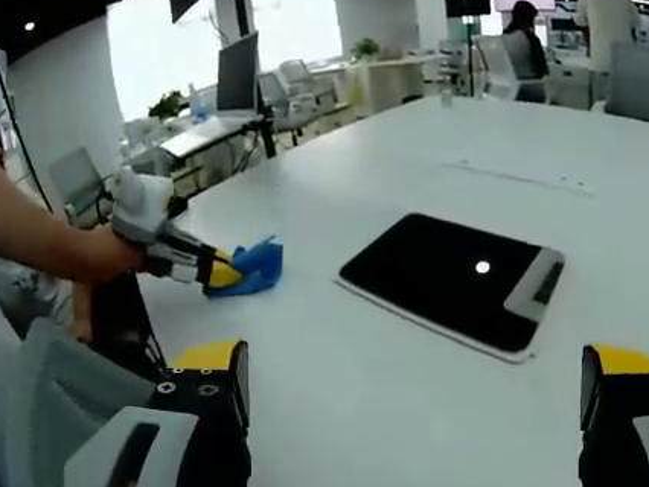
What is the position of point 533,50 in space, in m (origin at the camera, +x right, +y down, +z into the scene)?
(1.403, -1.341, 1.577)

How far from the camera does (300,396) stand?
26.4cm

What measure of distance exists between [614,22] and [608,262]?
7.590 feet

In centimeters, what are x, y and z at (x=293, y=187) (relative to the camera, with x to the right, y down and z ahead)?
(-6.5, -11.0, 64.3)

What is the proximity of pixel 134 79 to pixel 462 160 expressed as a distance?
4417 mm

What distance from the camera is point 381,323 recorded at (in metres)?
0.31

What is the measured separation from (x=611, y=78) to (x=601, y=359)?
1701 mm

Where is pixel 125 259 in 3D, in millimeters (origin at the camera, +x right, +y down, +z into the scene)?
(-241, 26, 331)

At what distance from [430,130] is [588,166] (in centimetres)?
43.0

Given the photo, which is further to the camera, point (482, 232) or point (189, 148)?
point (189, 148)

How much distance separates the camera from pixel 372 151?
722mm

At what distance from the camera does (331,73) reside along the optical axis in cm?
414.1

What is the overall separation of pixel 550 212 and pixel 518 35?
2058 mm

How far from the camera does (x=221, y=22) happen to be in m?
3.64

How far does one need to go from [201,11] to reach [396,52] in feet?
9.87

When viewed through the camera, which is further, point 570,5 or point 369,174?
point 570,5

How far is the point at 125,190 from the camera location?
30.6 centimetres

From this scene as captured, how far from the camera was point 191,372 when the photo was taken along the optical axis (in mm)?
95

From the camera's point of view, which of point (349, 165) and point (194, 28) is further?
point (194, 28)

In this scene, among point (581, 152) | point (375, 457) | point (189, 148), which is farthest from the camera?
point (189, 148)

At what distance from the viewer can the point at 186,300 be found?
16.45 inches

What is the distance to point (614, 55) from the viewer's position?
84.1 cm

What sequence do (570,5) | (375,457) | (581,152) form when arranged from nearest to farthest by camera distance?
(375,457) → (581,152) → (570,5)
